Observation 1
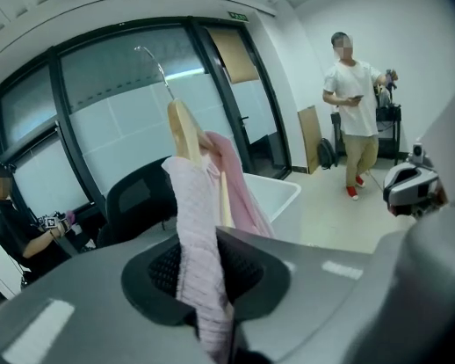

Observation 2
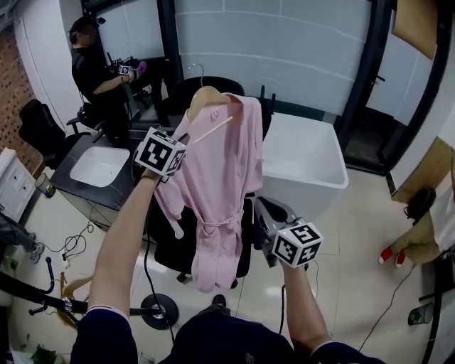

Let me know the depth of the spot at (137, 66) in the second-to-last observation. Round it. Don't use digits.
Seventy-nine centimetres.
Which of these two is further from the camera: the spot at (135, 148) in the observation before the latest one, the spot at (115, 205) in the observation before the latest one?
The spot at (135, 148) in the observation before the latest one.
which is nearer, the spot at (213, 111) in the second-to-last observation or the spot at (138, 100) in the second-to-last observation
The spot at (138, 100) in the second-to-last observation.
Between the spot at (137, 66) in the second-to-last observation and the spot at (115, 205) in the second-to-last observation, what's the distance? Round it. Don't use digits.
One hundred forty centimetres.
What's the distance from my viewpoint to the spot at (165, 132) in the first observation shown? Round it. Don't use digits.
One hundred ten centimetres.
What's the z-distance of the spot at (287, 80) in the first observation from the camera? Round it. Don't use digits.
One hundred forty-eight centimetres.
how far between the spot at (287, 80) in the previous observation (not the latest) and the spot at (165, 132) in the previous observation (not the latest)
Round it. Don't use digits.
One hundred seventy-six centimetres.
